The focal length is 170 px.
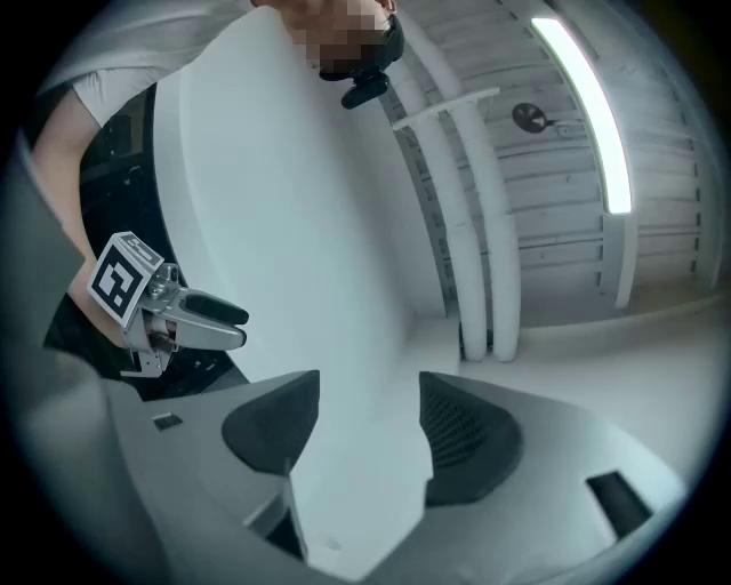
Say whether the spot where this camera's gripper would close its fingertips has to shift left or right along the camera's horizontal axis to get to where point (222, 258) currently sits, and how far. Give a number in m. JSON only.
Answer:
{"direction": "left", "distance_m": 0.390}

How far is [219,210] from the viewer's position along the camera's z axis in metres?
0.371

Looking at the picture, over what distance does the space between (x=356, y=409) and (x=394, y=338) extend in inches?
20.61

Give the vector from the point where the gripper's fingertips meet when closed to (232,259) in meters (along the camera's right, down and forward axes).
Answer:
(-0.374, -0.138, 0.299)

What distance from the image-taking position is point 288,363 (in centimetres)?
52.0

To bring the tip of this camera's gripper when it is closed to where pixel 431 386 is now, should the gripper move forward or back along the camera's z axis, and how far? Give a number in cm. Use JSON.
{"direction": "back", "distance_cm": 2.4}

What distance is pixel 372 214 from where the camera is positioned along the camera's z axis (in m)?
1.082

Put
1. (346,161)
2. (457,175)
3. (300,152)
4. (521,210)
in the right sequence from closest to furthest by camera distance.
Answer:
1. (300,152)
2. (457,175)
3. (346,161)
4. (521,210)

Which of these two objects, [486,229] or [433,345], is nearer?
[486,229]

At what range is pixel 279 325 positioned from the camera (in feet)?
1.683

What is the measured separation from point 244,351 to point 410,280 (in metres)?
1.229

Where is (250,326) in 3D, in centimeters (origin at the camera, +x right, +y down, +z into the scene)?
(-34.0, 10.4, 43.6)

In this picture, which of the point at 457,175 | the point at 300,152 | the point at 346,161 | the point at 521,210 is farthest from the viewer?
the point at 521,210

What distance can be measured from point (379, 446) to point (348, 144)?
68.28 inches

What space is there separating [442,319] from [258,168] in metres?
1.535

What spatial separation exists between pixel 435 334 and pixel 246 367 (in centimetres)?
123.4

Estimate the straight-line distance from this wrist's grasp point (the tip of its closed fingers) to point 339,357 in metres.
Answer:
0.669

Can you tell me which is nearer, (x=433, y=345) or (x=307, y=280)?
(x=307, y=280)

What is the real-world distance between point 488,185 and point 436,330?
3.451 feet

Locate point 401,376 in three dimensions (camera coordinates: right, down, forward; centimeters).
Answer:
(21.2, 55.4, 102.8)

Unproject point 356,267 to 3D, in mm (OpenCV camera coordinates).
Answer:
(-59, -116, 885)

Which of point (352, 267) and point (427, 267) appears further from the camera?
point (427, 267)

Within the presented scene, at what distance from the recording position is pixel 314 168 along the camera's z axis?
684 millimetres

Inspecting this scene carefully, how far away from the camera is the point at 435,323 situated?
137.3 centimetres

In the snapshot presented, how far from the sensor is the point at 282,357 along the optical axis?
0.507m

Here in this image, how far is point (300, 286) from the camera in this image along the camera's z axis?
1.962 ft

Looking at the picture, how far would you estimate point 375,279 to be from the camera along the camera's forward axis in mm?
1020
